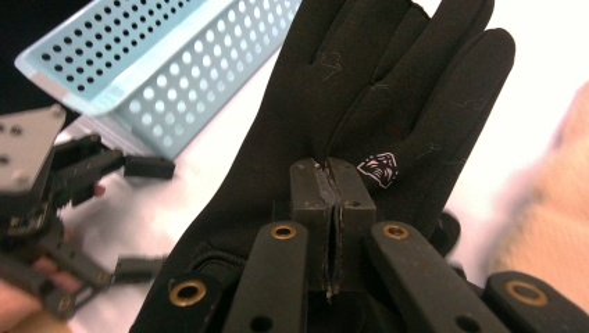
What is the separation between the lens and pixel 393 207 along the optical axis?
0.400 ft

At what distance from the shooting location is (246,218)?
129 millimetres

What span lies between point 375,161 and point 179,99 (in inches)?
8.09

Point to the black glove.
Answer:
(388, 83)

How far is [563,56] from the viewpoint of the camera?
0.798ft

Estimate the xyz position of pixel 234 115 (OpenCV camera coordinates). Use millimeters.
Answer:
(-60, -51, 304)

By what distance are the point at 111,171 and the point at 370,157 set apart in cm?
22.3

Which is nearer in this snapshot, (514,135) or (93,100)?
(514,135)

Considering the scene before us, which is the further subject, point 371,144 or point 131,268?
point 131,268

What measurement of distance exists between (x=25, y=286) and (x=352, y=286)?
197 mm

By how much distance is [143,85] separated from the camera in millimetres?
237

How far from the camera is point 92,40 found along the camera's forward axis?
36.0cm

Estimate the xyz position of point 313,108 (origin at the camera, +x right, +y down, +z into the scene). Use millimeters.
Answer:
(8, -23, 121)

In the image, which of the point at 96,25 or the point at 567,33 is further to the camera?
the point at 96,25

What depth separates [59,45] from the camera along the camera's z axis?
337mm

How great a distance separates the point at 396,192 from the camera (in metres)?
0.12

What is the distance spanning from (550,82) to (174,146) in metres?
0.32

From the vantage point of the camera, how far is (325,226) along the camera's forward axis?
0.257 ft
